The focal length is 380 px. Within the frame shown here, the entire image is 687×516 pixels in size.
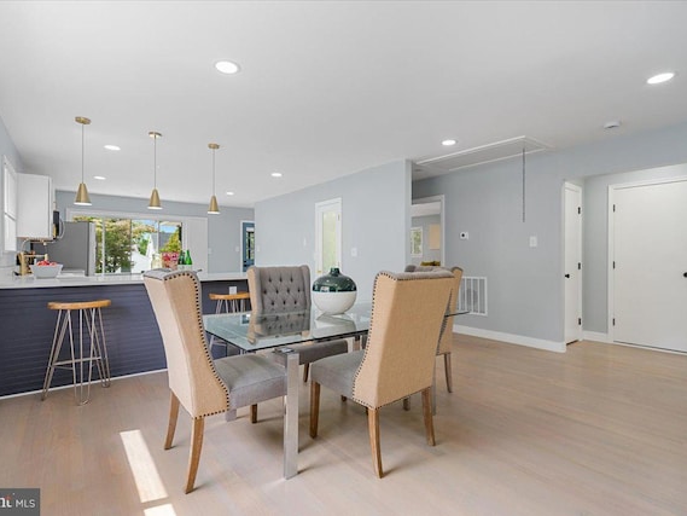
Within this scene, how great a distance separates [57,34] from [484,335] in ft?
17.2

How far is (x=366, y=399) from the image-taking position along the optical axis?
6.42 ft

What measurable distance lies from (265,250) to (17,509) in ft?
20.7

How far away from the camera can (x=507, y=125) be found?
3.55m

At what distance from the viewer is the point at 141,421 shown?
254 centimetres

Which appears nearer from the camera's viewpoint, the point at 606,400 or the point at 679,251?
the point at 606,400

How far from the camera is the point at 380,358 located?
188cm

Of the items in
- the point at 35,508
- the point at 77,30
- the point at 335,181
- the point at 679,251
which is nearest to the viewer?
the point at 35,508

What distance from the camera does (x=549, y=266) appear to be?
450cm

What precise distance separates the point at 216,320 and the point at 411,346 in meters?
1.32

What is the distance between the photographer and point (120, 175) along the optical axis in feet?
19.2

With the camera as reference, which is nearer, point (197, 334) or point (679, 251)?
point (197, 334)

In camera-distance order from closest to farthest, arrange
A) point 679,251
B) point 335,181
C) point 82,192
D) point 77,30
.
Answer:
point 77,30
point 82,192
point 679,251
point 335,181

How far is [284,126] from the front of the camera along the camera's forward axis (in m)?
3.58

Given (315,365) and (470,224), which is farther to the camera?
(470,224)

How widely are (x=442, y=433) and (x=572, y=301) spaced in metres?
3.48

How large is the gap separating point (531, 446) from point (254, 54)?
287 cm

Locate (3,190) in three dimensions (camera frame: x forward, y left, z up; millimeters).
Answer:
(3556, 3190, 633)

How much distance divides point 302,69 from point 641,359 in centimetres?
453

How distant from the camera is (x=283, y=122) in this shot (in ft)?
11.4

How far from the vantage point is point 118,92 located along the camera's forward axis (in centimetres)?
285

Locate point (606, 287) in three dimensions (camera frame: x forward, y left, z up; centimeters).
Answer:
(490, -339, -37)

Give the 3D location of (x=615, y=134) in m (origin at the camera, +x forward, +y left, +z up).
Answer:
(3.82, -2.73, 1.24)
